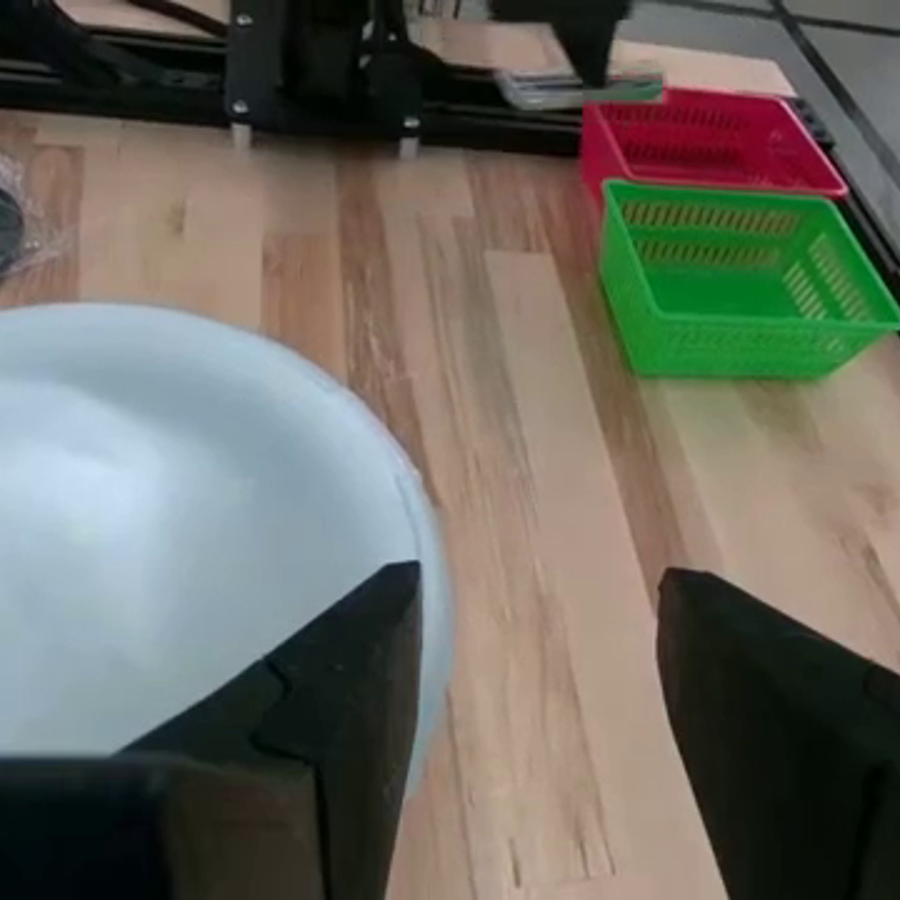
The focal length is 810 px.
distance from camera to the green tray at (748, 296)?
[1] 916 mm
[2] 1602 mm
[3] 523 mm
Answer:
3
What would you say the width of the green tray at (748, 296) is?
[1] 1519 mm
[2] 340 mm
[3] 718 mm
[4] 161 mm
Answer:
4
